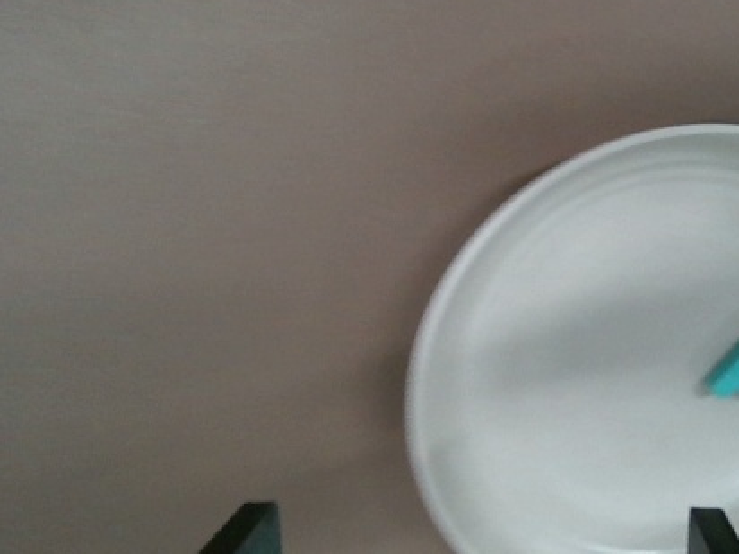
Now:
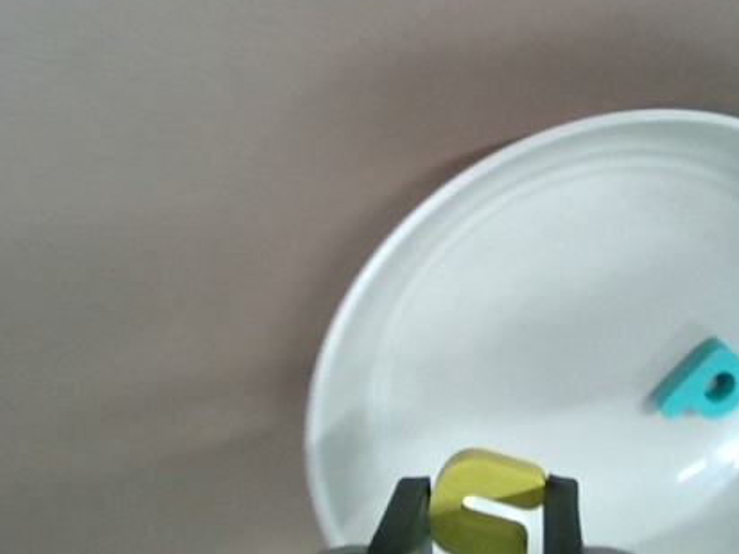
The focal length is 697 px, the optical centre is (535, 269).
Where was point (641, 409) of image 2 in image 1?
[695, 392]
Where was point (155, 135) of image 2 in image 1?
[285, 165]
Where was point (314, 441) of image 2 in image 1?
[416, 416]
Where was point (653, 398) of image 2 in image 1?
[706, 382]
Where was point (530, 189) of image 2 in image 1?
[592, 198]
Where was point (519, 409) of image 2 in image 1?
[588, 392]
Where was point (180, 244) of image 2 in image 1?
[304, 254]
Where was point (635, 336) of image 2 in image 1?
[689, 325]
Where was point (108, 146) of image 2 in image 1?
[250, 175]
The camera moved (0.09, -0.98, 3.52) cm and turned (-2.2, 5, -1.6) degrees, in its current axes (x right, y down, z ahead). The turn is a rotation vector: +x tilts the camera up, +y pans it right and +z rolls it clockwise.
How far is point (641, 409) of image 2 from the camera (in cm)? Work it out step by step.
In image 1: (695, 392)
Lens distortion: small
With the camera's turn undone = (695, 392) rotated by (2.2, -5, 1.6) degrees = (628, 366)
Shift in y = 366 - 409 = -43 px
Pixels from centre = 366 - 269 = 97 px
Depth = (focal length * move down - pixels from centre * move ahead) / shift = (697 * (-0.98) - 97 * 3.52) / (-43) = (-683.06 - 341.44) / (-43) = -1024.5 / (-43) = 23.8 cm
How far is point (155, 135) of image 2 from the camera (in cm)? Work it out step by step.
In image 1: (285, 165)
Lens distortion: small
With the camera's turn undone = (285, 165) rotated by (2.2, -5, 1.6) degrees = (216, 125)
Shift in x = 216 - 155 = 61 px
Pixels from centre = 216 - 535 = -319 px
Depth = (focal length * move right - pixels from centre * move ahead) / shift = (697 * 0.09 - (-319) * 3.52) / 61 = (62.73 - (-1122.88)) / 61 = 1185.61 / 61 = 19.4 cm
